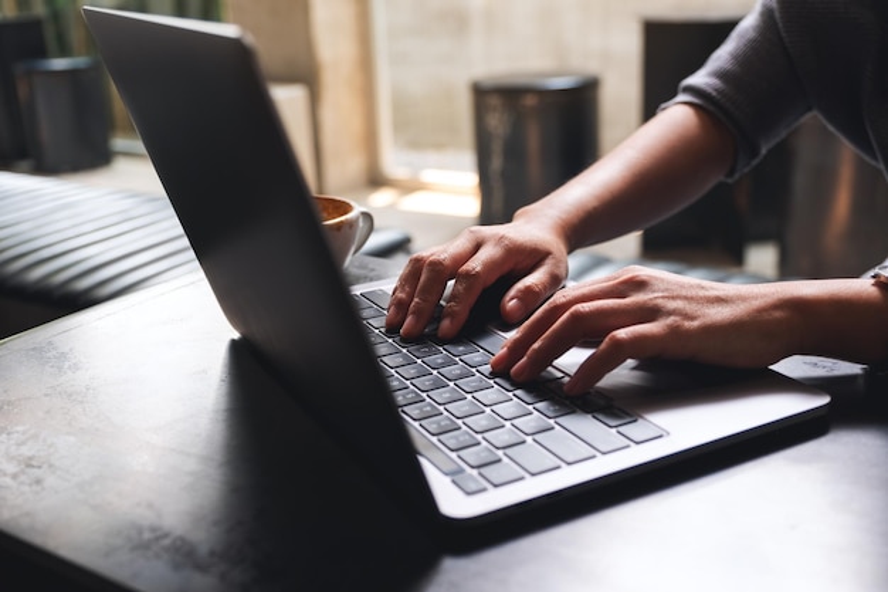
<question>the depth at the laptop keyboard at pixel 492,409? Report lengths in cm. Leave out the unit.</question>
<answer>76.6</answer>
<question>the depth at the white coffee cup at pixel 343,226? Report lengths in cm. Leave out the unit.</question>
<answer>97.7</answer>
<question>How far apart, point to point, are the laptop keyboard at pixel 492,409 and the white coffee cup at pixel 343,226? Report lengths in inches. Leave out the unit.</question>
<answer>9.8</answer>
